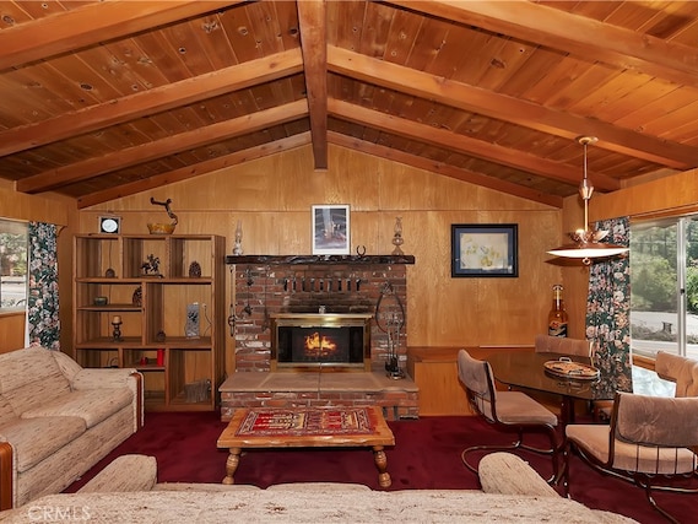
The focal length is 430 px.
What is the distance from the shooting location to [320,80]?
299 cm

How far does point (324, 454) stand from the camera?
3.49m

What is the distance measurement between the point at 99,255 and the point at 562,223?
543 centimetres

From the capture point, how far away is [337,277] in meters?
4.94

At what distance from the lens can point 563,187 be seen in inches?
186

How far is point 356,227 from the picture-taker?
5084 millimetres

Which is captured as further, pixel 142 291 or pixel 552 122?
pixel 142 291

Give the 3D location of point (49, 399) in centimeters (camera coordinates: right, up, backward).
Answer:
(-244, -112, -344)

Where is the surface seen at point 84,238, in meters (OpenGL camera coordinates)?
(-2.94, 0.26, -4.69)

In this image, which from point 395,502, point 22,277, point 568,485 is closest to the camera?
point 395,502

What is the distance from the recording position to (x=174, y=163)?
4.64 metres

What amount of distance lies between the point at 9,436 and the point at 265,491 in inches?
93.7

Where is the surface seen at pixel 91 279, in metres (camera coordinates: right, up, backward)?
(-2.76, -0.18, -4.53)

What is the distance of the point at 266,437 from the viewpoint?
285 cm

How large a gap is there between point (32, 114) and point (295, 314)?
115 inches

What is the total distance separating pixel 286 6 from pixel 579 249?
2.29 m

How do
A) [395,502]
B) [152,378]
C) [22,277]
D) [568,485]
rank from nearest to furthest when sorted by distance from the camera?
[395,502] < [568,485] < [22,277] < [152,378]

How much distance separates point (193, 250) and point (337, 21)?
3236mm

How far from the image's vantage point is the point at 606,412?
3.66 meters

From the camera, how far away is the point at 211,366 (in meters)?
4.84

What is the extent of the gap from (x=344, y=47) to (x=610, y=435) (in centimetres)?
283

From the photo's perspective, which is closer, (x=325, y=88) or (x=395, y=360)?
(x=325, y=88)

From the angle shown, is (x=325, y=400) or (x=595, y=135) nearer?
(x=595, y=135)
